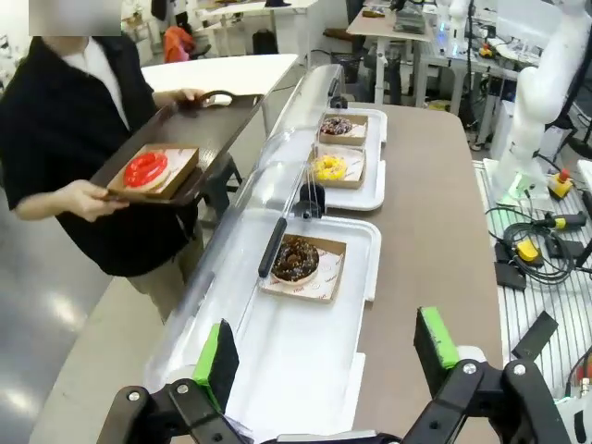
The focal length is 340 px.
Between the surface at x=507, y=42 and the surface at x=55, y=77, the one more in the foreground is the surface at x=55, y=77.
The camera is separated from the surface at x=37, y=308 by 64.2 inches.
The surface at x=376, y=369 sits 19.1 inches from the camera.
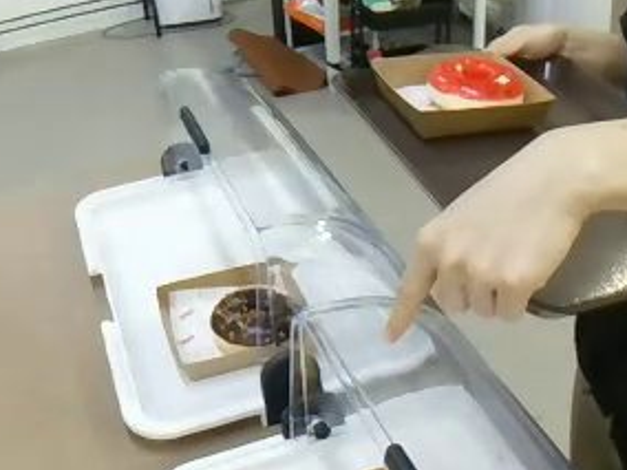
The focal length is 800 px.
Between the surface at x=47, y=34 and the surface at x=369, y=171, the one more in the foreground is the surface at x=369, y=171.
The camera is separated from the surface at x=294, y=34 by 146.6 inches.
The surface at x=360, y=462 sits 26.3 inches from the camera.
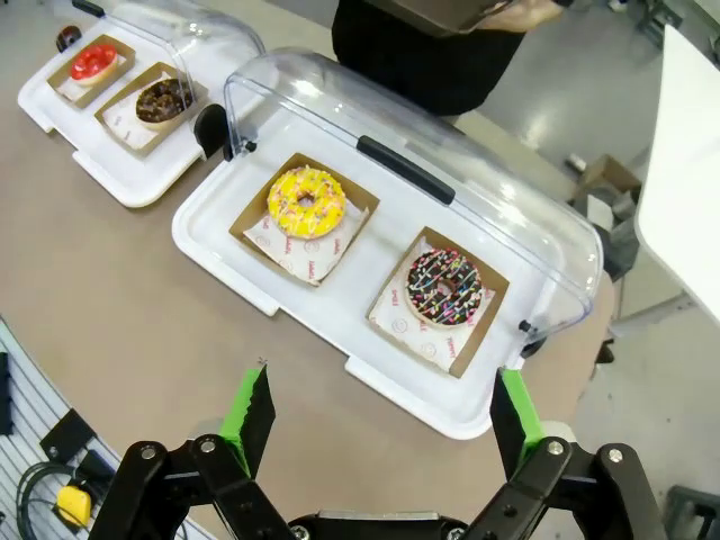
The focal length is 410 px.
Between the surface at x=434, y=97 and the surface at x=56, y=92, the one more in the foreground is the surface at x=56, y=92.
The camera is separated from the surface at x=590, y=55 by 83.0 inches.
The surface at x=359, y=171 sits 21.3 inches from the camera.
